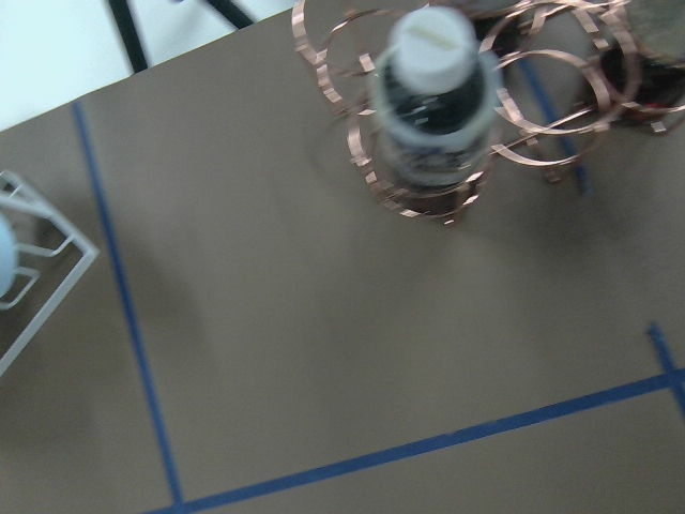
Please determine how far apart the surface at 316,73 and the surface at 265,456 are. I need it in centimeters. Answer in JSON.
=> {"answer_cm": 32.8}
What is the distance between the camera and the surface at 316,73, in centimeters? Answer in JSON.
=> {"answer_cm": 43.9}
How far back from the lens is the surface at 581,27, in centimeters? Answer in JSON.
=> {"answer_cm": 40.0}
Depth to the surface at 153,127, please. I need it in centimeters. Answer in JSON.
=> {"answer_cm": 46.2}
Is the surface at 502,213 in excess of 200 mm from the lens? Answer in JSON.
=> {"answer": true}
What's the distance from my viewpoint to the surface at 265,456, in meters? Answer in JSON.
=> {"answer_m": 0.404}
